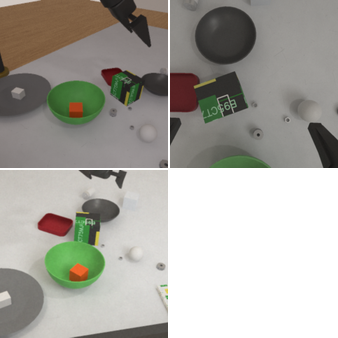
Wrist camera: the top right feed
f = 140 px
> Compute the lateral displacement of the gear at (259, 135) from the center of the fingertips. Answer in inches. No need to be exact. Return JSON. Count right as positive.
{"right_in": 1}
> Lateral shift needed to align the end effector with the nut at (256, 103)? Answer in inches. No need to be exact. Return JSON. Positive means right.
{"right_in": 1}
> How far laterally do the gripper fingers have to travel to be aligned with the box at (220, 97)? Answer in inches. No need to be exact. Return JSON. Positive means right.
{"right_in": -2}
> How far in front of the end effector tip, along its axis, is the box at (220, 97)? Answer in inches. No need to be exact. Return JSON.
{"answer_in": 6}
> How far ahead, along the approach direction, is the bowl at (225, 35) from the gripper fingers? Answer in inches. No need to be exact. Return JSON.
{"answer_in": 13}
